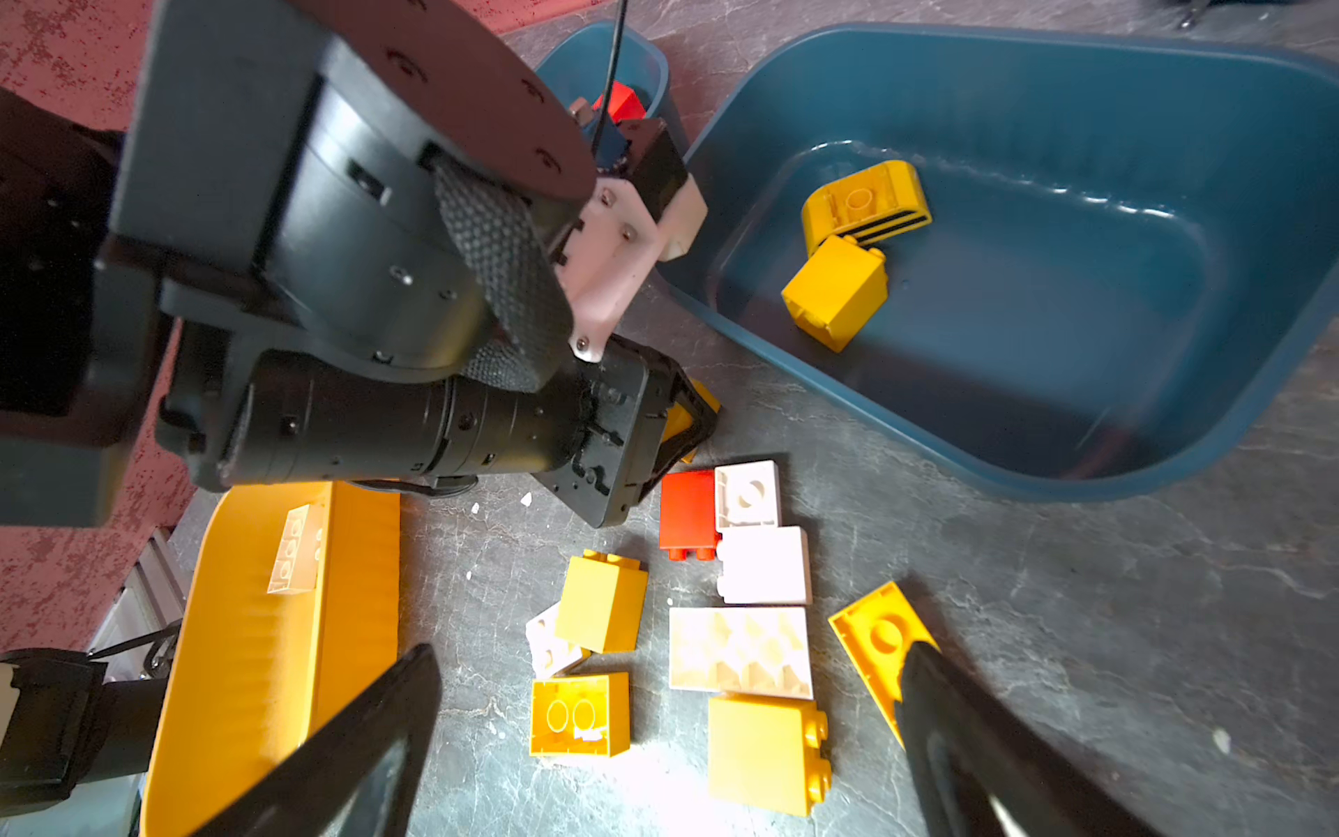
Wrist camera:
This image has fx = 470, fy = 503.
Input: Before I do anything, I need to know how wide the yellow brick at [602, 602] is. Measure in cm. Number only.
Output: 4.2
